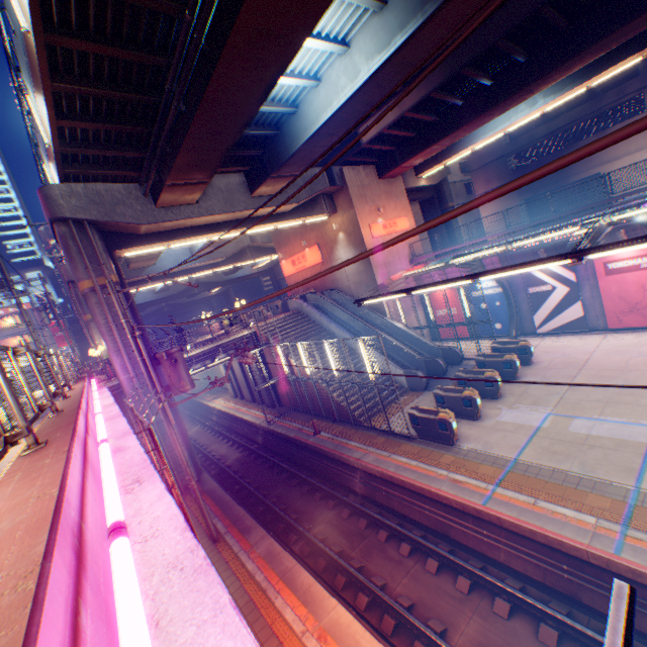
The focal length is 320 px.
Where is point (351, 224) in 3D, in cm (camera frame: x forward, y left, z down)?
(2439, -210, -743)

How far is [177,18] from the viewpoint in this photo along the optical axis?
8180 mm

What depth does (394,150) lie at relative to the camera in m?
23.5

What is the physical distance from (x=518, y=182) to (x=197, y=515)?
54.2 feet

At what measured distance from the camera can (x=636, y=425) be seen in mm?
10703

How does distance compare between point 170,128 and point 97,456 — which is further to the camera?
point 170,128

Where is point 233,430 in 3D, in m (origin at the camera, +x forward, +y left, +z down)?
(26.44, 7.39, 8.72)

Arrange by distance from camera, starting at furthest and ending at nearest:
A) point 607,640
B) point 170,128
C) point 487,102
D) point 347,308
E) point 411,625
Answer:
1. point 347,308
2. point 487,102
3. point 170,128
4. point 411,625
5. point 607,640

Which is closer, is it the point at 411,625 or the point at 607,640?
the point at 607,640

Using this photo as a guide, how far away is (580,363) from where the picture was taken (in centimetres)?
1583

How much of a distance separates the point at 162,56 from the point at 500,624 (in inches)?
686

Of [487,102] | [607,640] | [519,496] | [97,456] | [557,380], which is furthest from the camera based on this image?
[487,102]

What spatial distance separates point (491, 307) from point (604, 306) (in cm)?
602

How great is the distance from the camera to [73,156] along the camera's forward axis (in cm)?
1318

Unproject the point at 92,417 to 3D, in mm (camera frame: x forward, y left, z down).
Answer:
(6793, 4851, 1964)

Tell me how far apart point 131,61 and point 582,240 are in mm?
12677

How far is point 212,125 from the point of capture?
11.0 meters

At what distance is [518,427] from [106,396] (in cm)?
1543

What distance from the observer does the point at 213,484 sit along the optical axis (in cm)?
1599

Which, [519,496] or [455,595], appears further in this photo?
[519,496]

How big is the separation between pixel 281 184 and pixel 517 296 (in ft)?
54.4

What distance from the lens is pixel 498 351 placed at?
1841cm

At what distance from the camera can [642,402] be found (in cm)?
1166
